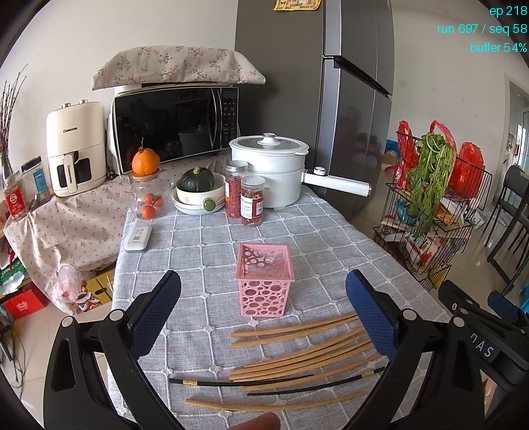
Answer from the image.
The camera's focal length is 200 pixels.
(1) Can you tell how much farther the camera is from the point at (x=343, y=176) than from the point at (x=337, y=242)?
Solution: 35.2 cm
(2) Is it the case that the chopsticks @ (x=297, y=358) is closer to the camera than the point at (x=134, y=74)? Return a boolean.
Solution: true
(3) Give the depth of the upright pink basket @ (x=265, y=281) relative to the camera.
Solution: 25.8 cm
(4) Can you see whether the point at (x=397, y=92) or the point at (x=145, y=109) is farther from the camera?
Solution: the point at (x=397, y=92)
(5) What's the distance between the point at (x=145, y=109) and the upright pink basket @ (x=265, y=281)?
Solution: 58.7 cm
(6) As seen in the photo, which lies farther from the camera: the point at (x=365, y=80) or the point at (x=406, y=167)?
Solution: the point at (x=365, y=80)
